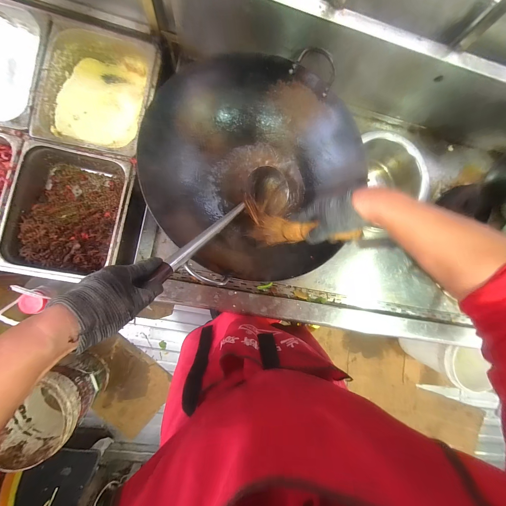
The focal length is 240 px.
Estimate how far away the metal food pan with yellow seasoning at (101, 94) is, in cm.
65.9
